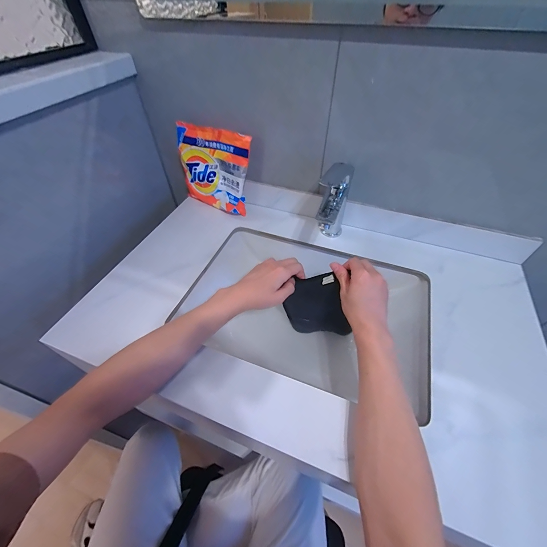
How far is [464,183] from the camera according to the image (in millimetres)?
501

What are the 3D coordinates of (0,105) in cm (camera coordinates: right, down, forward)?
(-39.6, -24.4, 38.4)

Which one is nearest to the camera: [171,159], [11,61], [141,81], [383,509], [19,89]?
[383,509]

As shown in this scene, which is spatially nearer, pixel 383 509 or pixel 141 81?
pixel 383 509

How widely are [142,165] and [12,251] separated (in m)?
0.338

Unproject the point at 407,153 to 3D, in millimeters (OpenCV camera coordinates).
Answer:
(251, -225, 496)

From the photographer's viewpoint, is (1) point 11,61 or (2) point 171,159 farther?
(2) point 171,159

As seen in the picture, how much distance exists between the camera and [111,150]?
0.593 meters

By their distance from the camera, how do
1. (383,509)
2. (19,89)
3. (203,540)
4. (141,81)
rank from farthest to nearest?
1. (141,81)
2. (203,540)
3. (19,89)
4. (383,509)

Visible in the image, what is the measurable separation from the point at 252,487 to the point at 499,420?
46.5cm

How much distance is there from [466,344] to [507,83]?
398 millimetres

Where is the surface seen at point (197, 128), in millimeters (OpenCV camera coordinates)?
(-164, -314, 573)

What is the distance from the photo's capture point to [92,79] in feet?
1.613

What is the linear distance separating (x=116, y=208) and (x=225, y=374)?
0.494 m

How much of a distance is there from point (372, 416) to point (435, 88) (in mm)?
494

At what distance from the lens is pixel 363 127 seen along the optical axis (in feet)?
1.608

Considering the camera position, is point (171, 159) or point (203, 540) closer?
point (203, 540)

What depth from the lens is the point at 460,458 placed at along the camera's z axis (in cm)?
34.2

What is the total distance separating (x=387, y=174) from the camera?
0.533 meters

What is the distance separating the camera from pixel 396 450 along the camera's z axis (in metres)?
0.292

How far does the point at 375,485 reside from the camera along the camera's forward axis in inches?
11.22

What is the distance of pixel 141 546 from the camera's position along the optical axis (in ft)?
1.529

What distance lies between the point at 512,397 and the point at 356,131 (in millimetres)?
495
